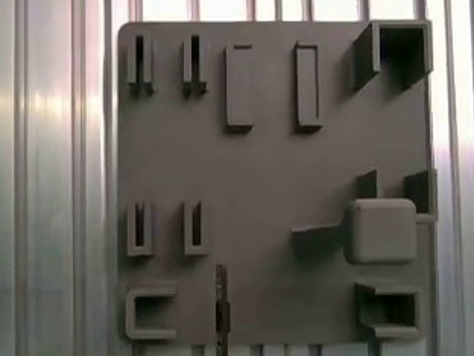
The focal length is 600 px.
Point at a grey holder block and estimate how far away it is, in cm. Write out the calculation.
Pixel: (386, 308)
Edges: (357, 312), (418, 312)
Size in pixels = 418 - 357 = 61 px
Actual size ≈ 3.8 cm
Depth = focal length × actual size / size in pixels = 600 × 3.8 / 61 = 37.4 cm
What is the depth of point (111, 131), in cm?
40.9
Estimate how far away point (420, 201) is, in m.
0.379
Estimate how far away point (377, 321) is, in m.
0.383
